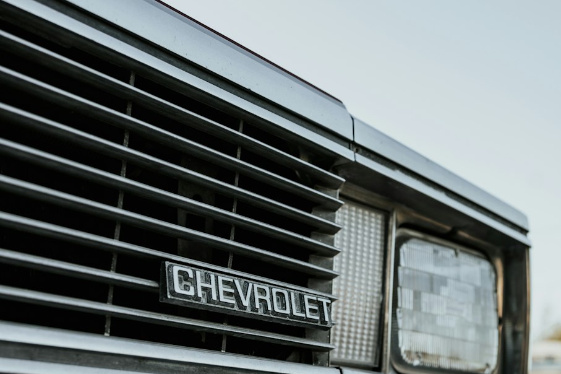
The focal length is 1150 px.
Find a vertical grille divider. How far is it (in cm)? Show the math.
Pixel: (119, 206)
Edges: (106, 336), (132, 71)
Size in pixels = √((132 - 106)² + (336 - 71)²) = 266 px
Physical size ≈ 20.6 cm
Depth = focal length × physical size / size in pixels = 1150 × 20.6 / 266 = 89.1 cm
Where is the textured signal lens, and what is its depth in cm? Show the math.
Pixel: (358, 285)
Edges: (355, 365), (362, 205)
Size in pixels = √((362 - 355)² + (365 - 205)²) = 160 px
Physical size ≈ 15.6 cm
Depth = focal length × physical size / size in pixels = 1150 × 15.6 / 160 = 112.1 cm
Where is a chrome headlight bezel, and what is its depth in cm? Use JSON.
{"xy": [432, 360], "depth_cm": 119.7}
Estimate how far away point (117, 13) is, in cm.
89.5
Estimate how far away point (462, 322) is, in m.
1.236
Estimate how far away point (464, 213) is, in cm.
120.9
